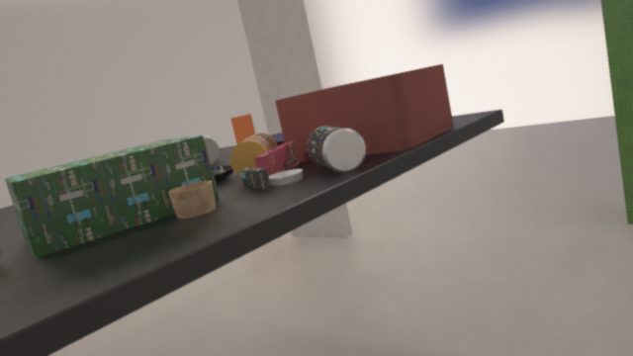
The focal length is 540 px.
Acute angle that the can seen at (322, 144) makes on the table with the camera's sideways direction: 77 deg
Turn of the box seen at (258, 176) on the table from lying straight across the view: 55 deg
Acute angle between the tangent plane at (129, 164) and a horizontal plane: 90 deg
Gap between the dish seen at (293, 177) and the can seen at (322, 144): 29 millimeters
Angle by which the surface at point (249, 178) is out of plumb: 0 deg
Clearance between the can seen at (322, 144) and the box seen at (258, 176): 80 millimeters
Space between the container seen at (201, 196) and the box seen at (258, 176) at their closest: 81 millimeters
